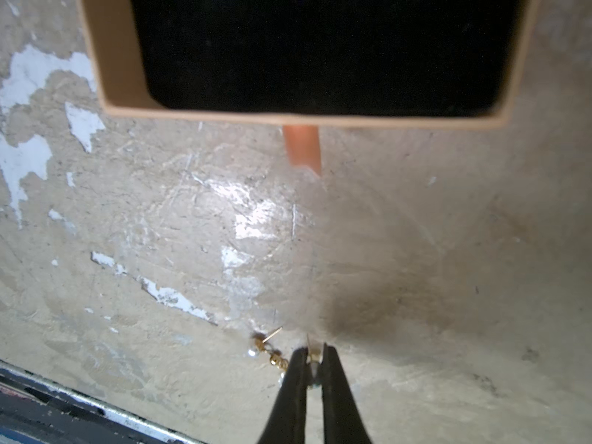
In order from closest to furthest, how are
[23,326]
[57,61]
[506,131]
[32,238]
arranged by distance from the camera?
[506,131] → [57,61] → [32,238] → [23,326]

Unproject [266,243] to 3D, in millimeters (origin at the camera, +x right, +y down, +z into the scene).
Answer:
(-12, 8, 103)

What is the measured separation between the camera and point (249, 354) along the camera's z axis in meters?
0.125

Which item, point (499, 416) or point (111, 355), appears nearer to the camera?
point (499, 416)

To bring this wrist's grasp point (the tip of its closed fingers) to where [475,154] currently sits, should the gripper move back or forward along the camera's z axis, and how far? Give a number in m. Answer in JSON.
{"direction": "back", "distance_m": 0.018}

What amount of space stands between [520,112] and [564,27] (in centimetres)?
2.1

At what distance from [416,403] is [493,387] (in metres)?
0.033

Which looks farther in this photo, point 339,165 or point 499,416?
point 499,416

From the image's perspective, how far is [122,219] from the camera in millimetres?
112

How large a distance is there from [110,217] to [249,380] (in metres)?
0.098

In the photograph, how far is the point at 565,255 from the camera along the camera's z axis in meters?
0.082

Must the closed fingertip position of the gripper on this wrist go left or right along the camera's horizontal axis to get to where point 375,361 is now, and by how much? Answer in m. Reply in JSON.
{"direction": "right", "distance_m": 0.030}

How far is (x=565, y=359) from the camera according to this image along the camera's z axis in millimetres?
94

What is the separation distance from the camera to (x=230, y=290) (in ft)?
0.374

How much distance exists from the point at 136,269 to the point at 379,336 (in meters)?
0.114

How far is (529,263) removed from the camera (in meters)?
0.085

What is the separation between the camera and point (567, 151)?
0.237 feet

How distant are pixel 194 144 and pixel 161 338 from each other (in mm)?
96

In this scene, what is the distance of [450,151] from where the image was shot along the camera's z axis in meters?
0.079

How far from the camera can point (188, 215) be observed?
0.347 ft

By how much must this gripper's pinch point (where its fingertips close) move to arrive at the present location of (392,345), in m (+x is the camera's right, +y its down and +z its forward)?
(0.036, 0.000, 0.012)

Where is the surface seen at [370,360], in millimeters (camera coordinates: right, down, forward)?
(34, 59, 112)

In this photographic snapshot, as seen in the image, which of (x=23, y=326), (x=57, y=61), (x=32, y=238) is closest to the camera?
(x=57, y=61)

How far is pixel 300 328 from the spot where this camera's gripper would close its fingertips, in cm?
2.0

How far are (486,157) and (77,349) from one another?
21.5cm

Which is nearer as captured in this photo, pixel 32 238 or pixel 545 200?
pixel 545 200

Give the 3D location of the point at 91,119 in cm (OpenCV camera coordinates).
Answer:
(-7.7, -3.7, 10.0)
